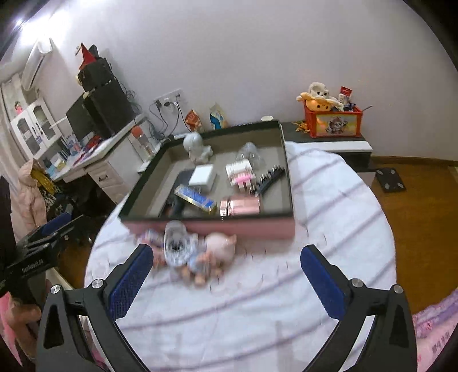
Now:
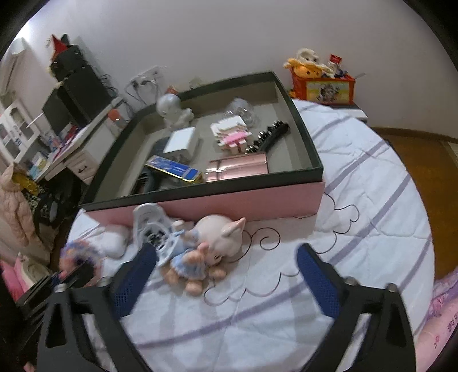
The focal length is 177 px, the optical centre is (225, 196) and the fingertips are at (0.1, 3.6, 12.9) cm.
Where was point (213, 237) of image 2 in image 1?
[216, 248]
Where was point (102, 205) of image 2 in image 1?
[137, 219]
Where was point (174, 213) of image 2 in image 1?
[192, 229]
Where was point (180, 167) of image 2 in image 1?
[200, 198]
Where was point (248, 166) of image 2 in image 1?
[248, 205]
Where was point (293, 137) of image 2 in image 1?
[286, 181]
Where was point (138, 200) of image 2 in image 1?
[167, 218]
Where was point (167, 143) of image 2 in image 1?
[191, 176]
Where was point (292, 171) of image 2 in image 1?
[273, 213]
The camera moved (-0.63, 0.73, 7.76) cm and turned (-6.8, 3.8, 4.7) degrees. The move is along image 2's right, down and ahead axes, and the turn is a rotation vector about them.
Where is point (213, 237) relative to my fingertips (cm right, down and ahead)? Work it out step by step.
Same point in image 1: (216, 248)
Lens distortion: too large to triangulate
Depth by eye: about 13.1 cm
Right of the camera = (x - centre x) * depth / focal length = (213 - 225) * 13.1 / 177 = -0.9 cm
Down from the camera = (y - centre y) * depth / focal length = (237 - 196) * 13.1 / 177 = 3.0 cm
From the fingertips = (right, down, depth) - fingertips = (-0.9, 3.0, 13.1) - (0.1, 3.6, 12.9) = (-1.0, -0.6, 0.2) cm
Would closing now pinch that exact spot? yes
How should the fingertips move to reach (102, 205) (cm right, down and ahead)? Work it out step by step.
Same point in image 1: (137, 219)
Lens distortion: too large to triangulate
Depth by eye: about 16.6 cm
Right of the camera: about -14.0 cm
Down from the camera: about 1.0 cm
From the fingertips = (right, down, depth) - fingertips = (-14.0, 1.0, 16.6) - (0.1, 3.6, 12.9) = (-14.1, -2.6, 3.7) cm
Would closing now pinch that exact spot? no
